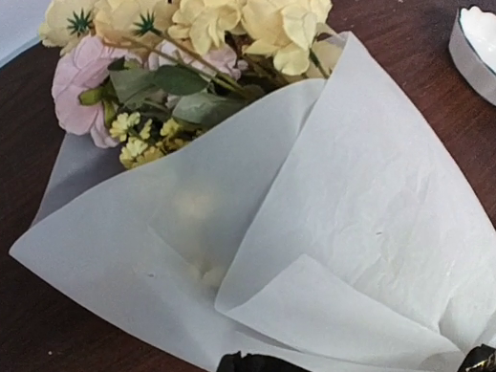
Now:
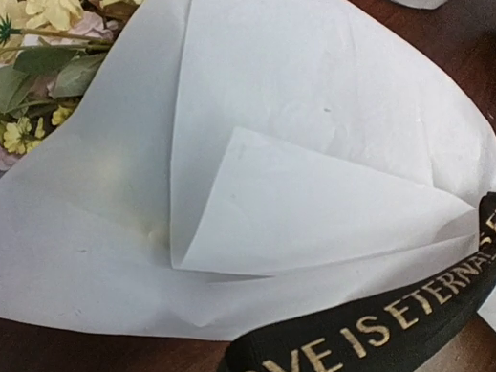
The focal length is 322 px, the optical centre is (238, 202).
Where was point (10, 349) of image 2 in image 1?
[113, 349]
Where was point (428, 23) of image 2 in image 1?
out of view
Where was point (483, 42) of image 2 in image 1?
out of view
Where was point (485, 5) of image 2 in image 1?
out of view
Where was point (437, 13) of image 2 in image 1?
out of view
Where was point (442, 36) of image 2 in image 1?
out of view
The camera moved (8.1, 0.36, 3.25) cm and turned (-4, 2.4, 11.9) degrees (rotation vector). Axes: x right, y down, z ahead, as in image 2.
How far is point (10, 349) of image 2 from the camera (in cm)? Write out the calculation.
Same point in image 1: (113, 349)
Lens distortion: too large to triangulate
Estimated depth ~ 16.2 cm
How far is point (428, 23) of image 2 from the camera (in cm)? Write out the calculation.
Same point in image 1: out of view, so can't triangulate
Estimated depth ~ 23.8 cm
